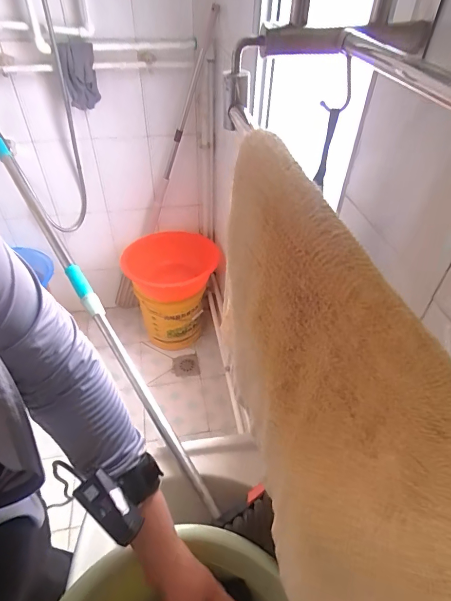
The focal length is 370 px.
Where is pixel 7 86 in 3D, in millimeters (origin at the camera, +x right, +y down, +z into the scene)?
(-671, -659, 1152)

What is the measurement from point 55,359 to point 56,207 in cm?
126.8

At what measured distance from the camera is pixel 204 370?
1636 mm

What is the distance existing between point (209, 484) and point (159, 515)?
193 millimetres

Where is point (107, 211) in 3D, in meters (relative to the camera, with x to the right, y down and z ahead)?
(-0.465, -0.352, 1.481)

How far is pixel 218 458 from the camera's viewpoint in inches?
24.02

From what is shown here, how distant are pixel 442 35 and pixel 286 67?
14.4cm

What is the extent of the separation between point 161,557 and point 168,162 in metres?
1.217

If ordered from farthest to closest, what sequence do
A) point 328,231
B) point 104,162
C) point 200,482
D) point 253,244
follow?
1. point 104,162
2. point 200,482
3. point 253,244
4. point 328,231

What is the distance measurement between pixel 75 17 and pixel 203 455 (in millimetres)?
1157

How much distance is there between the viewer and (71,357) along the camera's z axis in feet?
1.176

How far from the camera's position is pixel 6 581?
1.197 ft

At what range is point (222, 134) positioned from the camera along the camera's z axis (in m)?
1.227

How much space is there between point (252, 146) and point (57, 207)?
1.367 meters

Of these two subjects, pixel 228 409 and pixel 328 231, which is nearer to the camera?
pixel 328 231

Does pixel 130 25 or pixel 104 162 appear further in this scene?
pixel 104 162

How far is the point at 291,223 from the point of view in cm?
19.6

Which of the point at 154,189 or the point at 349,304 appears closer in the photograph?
the point at 349,304

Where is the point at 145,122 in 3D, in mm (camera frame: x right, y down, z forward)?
(-267, -596, 1257)

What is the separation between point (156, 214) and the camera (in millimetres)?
1494

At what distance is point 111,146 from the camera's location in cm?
134.4

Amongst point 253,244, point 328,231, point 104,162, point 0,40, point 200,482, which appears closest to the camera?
point 328,231

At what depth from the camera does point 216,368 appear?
1617mm
